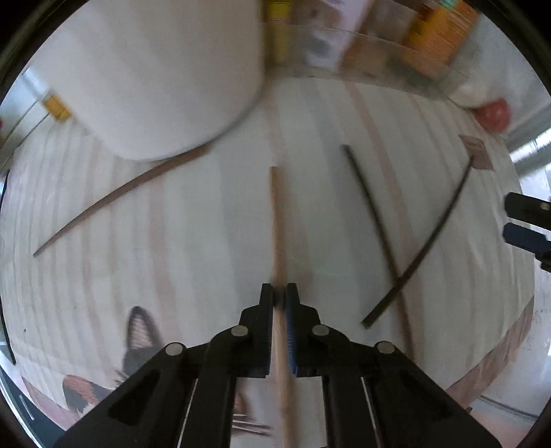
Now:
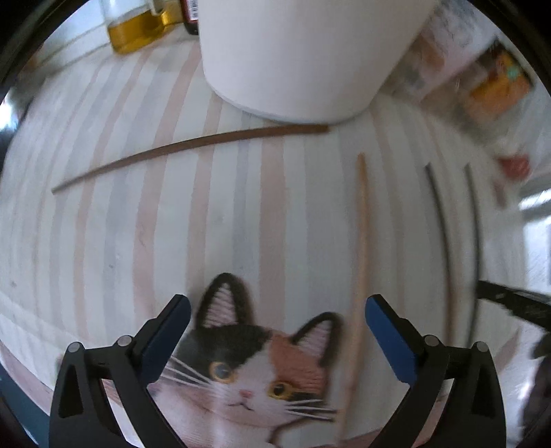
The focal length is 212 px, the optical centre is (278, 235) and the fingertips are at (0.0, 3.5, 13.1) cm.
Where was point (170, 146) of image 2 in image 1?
[92, 207]
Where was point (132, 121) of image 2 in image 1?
[70, 187]
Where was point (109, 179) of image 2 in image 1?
[63, 241]
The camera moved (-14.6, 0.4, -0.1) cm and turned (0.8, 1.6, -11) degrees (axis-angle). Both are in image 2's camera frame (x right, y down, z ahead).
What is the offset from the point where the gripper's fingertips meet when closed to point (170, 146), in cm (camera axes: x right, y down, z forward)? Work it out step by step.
In image 1: (92, 207)
Lens distortion: too large to triangulate
Depth ~ 12.4 cm
Right of the camera ~ -7.5 cm
Down from the camera ~ -6.1 cm
From the fingertips = (right, down, depth) - fingertips = (-7.5, -6.1, 12.4) - (0.0, 3.5, 13.1) = (-7.5, -9.6, -0.7) cm
Would the fingertips close on that exact spot? no
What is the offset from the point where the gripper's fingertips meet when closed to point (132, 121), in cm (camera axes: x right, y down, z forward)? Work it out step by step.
In image 1: (70, 187)
Lens distortion: too large to triangulate
Depth ~ 12.3 cm
Right of the camera ~ -11.8 cm
Down from the camera ~ -9.2 cm
From the fingertips = (right, down, depth) - fingertips = (-11.8, -9.2, 12.3) - (0.0, 3.5, 13.1) = (-11.8, -12.7, -0.8) cm
Would the fingertips close on that exact spot? no
